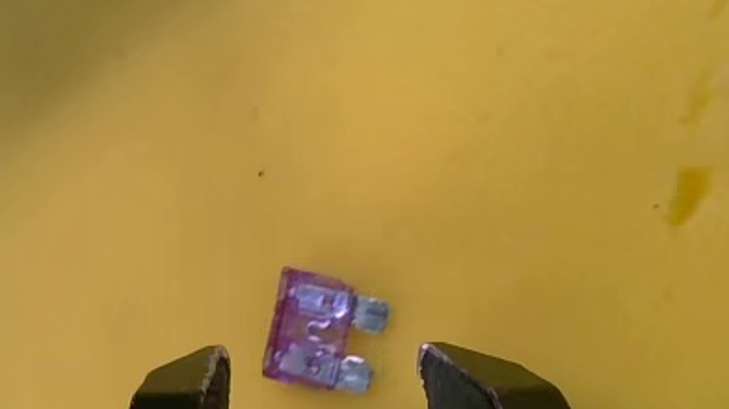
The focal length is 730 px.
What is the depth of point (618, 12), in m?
0.10
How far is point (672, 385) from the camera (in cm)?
9.1
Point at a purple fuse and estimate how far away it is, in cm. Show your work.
Location: (313, 333)
Edges: (316, 387), (338, 281)
Size in the image = √((338 - 316)² + (387 - 281)²) = 108 px
Real size ≈ 1.7 cm
Depth = focal length · real size / size in the image = 730 · 1.7 / 108 = 11.5 cm
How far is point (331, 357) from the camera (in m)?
0.12
